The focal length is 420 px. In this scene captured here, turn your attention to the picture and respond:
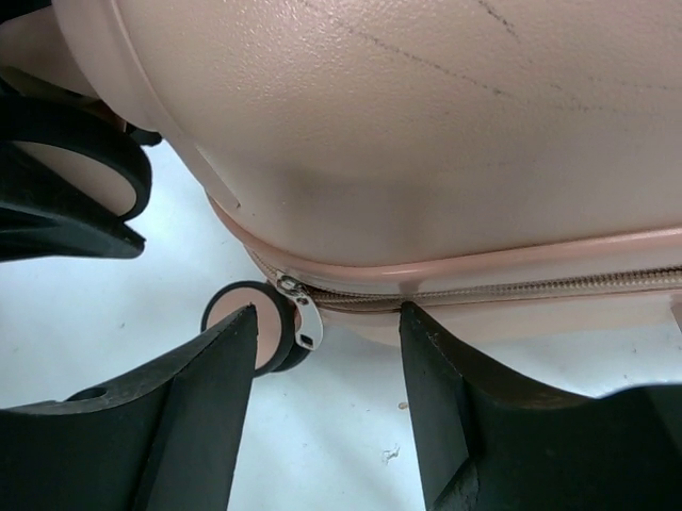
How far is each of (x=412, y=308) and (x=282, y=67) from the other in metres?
0.083

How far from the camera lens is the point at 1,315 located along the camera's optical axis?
14.04 inches

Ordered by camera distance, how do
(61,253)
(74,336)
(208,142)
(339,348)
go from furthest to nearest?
(74,336) → (339,348) → (61,253) → (208,142)

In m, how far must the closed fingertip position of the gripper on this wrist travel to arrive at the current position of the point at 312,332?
0.032

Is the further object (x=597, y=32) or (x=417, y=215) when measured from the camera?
(x=417, y=215)

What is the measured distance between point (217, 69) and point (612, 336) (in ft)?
0.766

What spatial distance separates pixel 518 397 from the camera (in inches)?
2.66

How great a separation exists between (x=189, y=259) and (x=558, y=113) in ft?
0.962

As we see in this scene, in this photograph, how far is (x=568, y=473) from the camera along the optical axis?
0.044 metres

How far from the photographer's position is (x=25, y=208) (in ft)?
0.382

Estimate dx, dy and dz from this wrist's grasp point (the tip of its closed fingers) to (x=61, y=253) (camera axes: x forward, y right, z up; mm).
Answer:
(1, -96, 21)

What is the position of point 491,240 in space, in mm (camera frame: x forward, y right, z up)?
(112, 40, 5)

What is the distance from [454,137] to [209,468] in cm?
9.2

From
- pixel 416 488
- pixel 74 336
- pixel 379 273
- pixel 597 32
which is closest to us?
pixel 597 32

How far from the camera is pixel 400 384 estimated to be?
243mm

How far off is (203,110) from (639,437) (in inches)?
3.63

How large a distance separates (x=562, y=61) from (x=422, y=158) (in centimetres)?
3.1

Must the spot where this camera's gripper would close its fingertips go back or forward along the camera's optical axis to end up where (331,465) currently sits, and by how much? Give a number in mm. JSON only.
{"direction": "forward", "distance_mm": 86}

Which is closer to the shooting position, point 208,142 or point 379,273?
point 208,142

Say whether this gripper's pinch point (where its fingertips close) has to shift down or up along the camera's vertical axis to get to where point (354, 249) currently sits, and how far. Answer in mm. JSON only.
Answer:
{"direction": "up", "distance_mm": 22}

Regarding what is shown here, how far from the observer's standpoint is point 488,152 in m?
0.091

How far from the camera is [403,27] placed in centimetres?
7.6

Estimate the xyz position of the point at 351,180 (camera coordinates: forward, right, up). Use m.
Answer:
(0.098, 0.002, 0.018)

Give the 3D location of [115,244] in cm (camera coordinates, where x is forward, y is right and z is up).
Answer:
(15.3, -8.3, 0.5)

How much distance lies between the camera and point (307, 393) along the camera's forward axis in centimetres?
25.6

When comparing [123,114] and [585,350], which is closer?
[123,114]

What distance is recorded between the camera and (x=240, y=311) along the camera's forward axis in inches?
5.35
